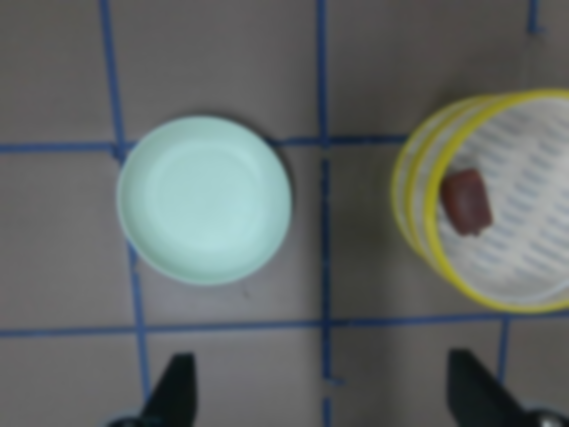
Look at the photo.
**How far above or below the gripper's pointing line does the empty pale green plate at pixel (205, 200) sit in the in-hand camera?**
up: 36 mm

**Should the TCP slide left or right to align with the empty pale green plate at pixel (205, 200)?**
left

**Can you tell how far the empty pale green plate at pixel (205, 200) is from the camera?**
499 mm

